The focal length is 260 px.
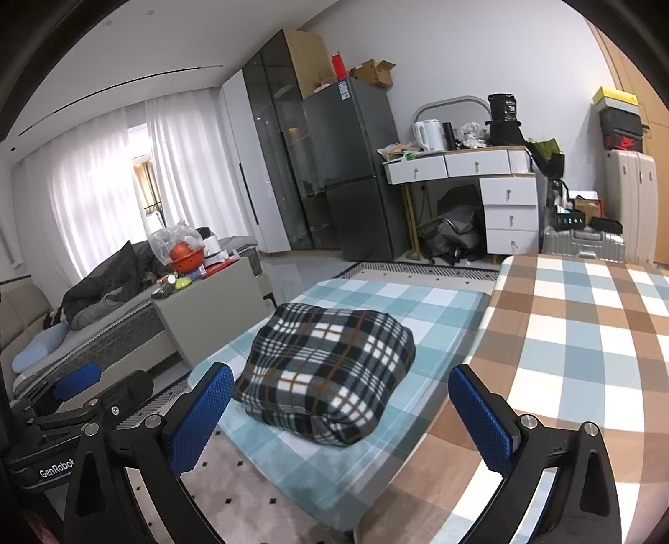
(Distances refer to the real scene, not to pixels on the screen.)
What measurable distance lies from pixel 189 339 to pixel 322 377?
0.787 m

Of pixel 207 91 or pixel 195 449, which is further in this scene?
pixel 207 91

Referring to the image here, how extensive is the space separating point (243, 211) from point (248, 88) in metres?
1.360

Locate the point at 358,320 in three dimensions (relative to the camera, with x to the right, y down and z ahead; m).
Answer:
(0.024, 0.042, 0.336)

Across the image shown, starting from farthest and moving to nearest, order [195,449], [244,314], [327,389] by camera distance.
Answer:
[244,314] > [327,389] > [195,449]

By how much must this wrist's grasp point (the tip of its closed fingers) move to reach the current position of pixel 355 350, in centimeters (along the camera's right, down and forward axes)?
(1.7, 3.6, 16.9)

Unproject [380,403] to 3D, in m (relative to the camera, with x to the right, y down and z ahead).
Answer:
(0.047, 0.134, 0.281)

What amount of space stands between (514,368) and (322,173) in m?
1.836

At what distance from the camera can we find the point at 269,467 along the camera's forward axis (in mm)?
255

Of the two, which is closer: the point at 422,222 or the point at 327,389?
the point at 327,389

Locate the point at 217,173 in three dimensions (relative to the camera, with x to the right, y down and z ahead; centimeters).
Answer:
(-130.2, -122.0, 236.1)

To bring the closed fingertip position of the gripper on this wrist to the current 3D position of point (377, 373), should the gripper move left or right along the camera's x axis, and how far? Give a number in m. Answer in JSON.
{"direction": "right", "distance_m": 0.043}

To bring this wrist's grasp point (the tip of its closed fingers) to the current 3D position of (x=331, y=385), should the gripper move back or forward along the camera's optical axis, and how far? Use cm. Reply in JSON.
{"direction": "forward", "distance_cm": 12.7}

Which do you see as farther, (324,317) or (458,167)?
(458,167)

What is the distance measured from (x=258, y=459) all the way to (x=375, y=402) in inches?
6.66

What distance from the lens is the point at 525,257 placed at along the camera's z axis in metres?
0.434

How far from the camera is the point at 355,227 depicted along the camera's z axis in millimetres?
1851

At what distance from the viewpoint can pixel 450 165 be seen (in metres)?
1.187

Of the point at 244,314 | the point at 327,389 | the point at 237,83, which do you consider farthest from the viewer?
the point at 237,83

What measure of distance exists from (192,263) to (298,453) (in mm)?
820

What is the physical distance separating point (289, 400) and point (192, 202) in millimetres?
2661

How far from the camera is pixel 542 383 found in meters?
0.197

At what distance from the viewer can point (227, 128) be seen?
221.7 centimetres

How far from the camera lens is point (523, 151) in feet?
2.833

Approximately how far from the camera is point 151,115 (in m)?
1.683

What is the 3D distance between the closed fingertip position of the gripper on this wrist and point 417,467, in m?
0.129

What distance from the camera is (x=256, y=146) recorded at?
2120mm
